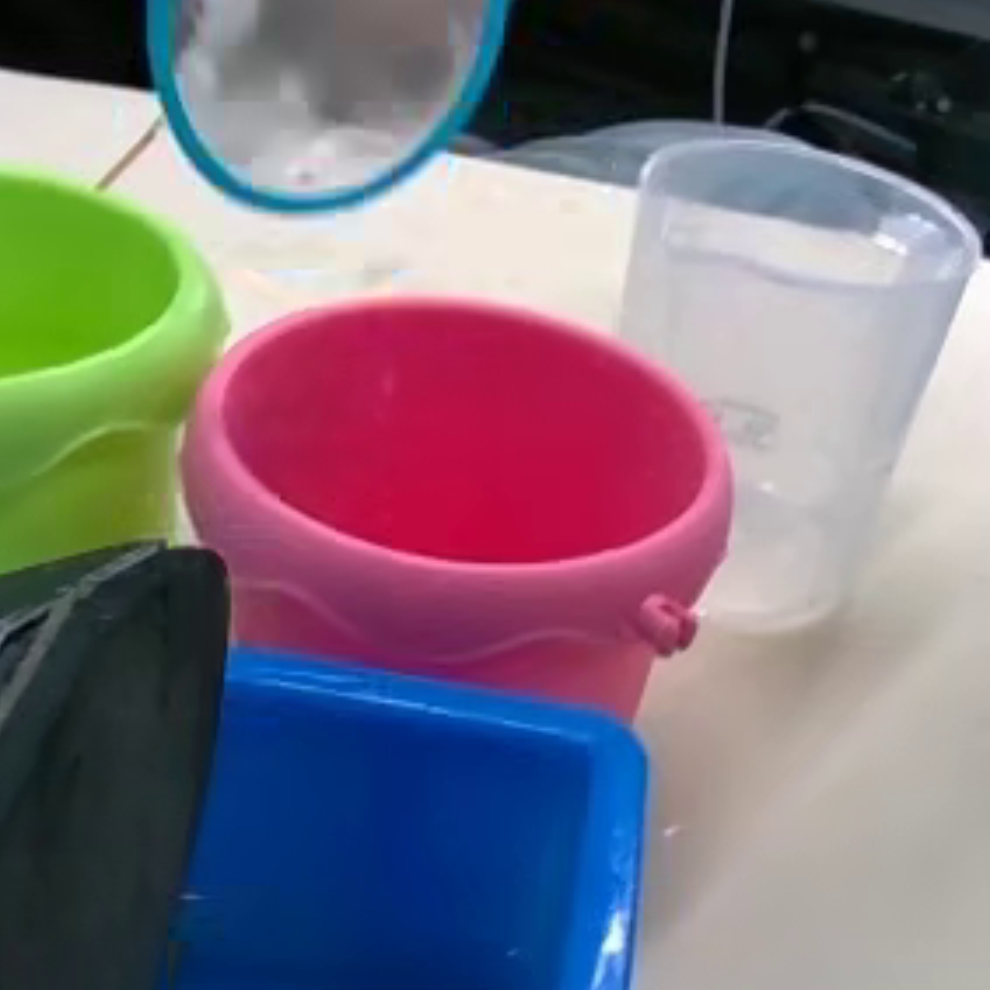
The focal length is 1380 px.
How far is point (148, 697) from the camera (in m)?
0.082
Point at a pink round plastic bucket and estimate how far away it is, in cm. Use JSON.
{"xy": [449, 488], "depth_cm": 33.9}
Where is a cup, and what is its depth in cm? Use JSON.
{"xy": [799, 278], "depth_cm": 32.9}
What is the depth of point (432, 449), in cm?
33.3
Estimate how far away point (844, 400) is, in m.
0.354
